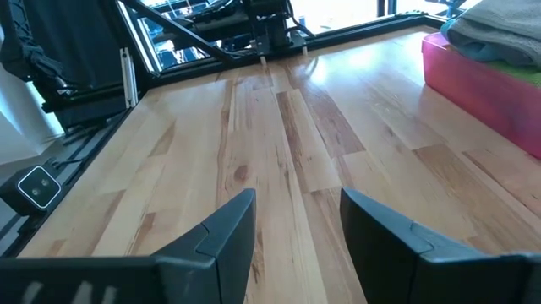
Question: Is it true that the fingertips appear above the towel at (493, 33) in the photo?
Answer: no

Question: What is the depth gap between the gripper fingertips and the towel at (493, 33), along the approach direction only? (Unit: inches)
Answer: 8.8 inches

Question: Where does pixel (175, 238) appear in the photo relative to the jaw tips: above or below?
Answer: below

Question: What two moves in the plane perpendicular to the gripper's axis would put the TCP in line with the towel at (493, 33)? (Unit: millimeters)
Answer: 224 millimeters right, 74 millimeters up

